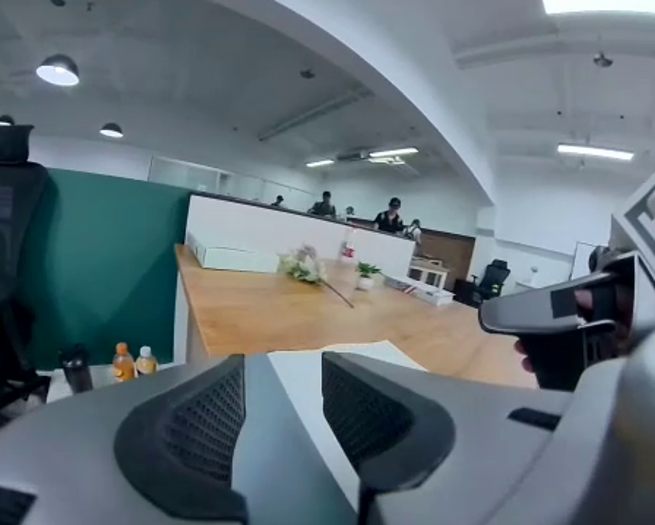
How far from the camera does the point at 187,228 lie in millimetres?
734

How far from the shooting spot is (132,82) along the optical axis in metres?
2.434

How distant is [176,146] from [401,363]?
574.5cm

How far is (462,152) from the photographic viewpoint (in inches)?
100.08

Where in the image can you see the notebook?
(375, 353)

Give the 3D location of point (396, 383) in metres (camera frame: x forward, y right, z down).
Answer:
(0.077, 0.027, 0.044)

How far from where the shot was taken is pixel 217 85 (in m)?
3.086

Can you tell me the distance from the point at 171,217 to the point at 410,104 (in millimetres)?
2065

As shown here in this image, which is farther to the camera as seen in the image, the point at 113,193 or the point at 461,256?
the point at 461,256

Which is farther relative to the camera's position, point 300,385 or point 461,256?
point 461,256

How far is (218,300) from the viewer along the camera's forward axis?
0.385 m

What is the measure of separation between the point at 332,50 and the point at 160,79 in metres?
4.011

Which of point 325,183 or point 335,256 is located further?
point 325,183

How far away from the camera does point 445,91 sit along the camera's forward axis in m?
2.040

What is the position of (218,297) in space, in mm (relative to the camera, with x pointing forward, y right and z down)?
(396, -211, 72)

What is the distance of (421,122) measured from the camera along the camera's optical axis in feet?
6.330

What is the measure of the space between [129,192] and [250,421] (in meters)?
0.892

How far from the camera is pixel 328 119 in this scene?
425.1 cm
